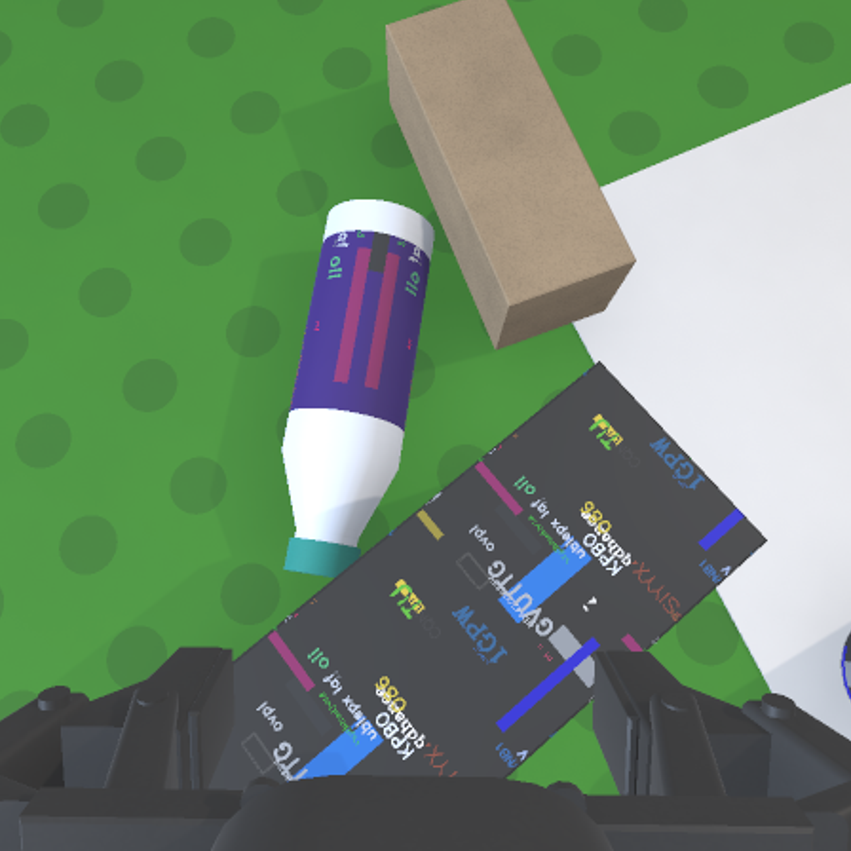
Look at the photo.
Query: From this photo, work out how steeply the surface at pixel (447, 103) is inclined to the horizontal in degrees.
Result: Roughly 0 deg.
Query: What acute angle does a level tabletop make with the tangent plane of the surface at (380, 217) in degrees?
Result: Roughly 6 deg.
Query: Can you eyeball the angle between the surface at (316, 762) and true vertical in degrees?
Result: Roughly 90 deg.
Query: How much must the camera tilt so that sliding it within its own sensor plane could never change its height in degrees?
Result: Roughly 13 deg.
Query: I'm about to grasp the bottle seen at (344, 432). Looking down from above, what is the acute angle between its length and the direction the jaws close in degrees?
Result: Roughly 82 deg.
